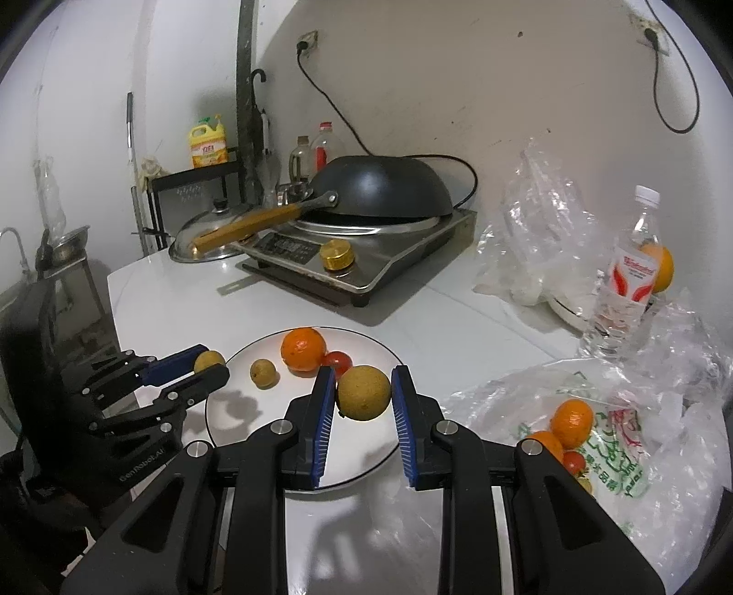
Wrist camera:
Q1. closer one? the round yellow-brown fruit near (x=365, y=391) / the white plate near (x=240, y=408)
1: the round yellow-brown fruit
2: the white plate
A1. 1

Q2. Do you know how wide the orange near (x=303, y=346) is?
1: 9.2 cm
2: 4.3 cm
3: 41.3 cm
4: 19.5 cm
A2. 2

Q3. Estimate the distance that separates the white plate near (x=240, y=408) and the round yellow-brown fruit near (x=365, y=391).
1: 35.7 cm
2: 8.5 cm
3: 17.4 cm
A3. 3

